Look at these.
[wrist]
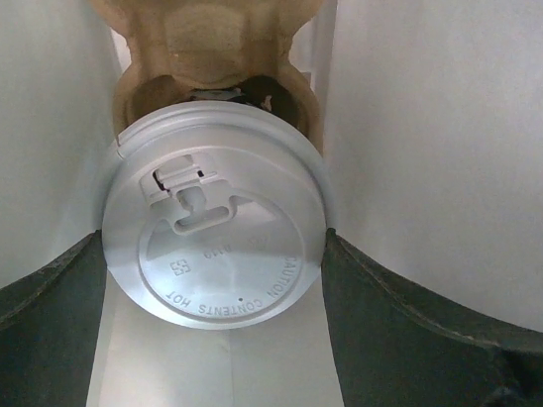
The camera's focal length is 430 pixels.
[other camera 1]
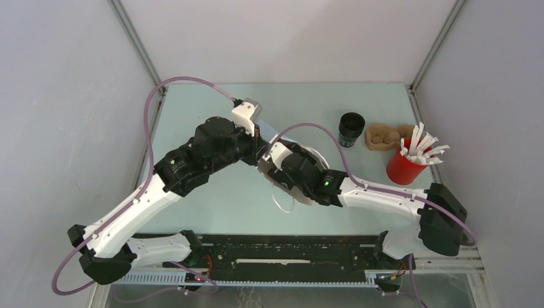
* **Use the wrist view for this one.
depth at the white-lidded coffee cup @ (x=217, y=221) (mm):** 141
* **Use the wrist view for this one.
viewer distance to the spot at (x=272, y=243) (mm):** 147
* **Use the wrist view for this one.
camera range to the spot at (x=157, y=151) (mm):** 129
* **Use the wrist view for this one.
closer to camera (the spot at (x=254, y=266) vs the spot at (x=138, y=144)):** spot at (x=138, y=144)
